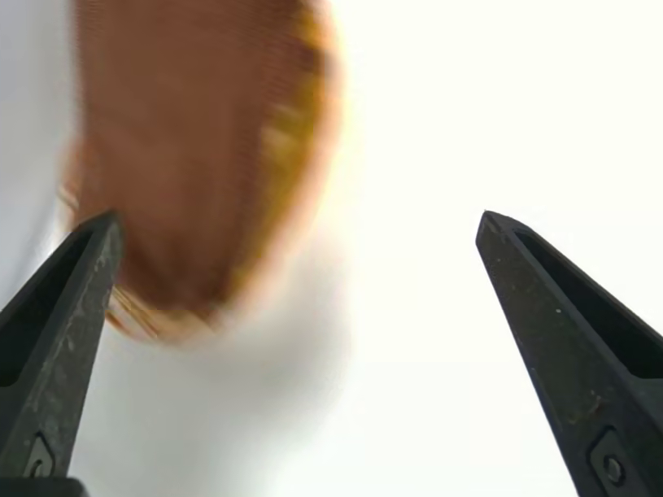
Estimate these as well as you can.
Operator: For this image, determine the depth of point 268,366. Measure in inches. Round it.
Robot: about 11 inches
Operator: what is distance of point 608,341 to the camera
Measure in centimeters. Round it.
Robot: about 10 centimeters
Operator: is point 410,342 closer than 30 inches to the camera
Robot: yes
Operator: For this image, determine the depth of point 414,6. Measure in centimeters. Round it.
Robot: about 25 centimeters
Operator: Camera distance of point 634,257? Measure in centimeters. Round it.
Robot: about 24 centimeters
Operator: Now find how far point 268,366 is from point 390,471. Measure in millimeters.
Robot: about 82 millimeters
